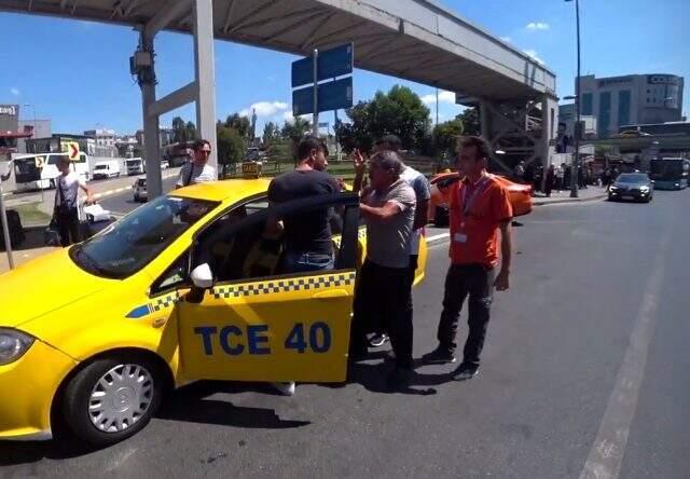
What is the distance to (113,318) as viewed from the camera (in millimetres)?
2760

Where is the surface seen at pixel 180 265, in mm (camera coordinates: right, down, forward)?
(-1008, 162, 3049)

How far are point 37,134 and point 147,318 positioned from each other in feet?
281

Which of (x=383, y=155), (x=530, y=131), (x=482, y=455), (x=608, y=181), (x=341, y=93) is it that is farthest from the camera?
(x=608, y=181)

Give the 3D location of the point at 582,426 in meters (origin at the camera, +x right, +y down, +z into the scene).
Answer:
(1.48, 1.16, 3.09)

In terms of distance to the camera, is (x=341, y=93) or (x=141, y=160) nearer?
(x=341, y=93)

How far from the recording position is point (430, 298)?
242 inches

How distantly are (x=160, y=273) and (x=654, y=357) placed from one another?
3972 mm

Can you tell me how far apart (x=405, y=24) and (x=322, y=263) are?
12.8 m

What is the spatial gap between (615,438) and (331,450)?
1.68 metres

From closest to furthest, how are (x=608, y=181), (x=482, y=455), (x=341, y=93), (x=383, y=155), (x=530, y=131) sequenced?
1. (x=482, y=455)
2. (x=383, y=155)
3. (x=341, y=93)
4. (x=530, y=131)
5. (x=608, y=181)

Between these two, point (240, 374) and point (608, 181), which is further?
point (608, 181)

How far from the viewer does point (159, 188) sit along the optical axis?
37.3ft

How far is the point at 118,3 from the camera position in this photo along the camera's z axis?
9898 mm

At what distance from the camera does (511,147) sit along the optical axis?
31.0m

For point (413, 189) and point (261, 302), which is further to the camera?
point (413, 189)

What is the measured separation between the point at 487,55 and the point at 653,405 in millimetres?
19788

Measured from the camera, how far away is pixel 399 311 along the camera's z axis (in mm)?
3613

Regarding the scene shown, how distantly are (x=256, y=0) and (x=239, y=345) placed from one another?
32.4ft

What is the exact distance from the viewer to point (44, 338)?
2.57 meters

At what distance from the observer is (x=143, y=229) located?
3443mm

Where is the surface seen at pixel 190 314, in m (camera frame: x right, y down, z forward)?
(-0.93, 0.45, 2.98)

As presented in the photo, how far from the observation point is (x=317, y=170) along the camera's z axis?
138 inches
